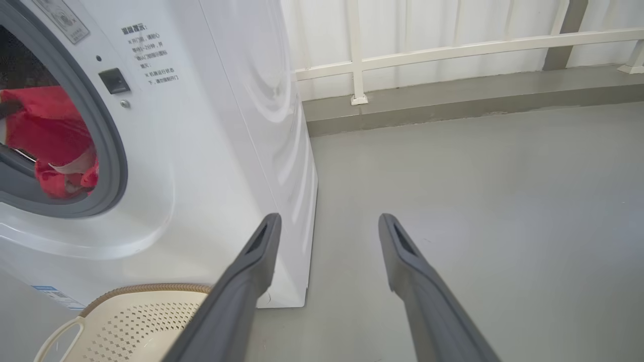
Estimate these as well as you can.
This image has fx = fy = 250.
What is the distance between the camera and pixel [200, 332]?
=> about 5.9 centimeters
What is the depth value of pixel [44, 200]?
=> about 35.3 centimeters
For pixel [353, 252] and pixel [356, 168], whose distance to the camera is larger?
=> pixel [356, 168]
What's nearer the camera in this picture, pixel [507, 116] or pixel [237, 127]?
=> pixel [237, 127]
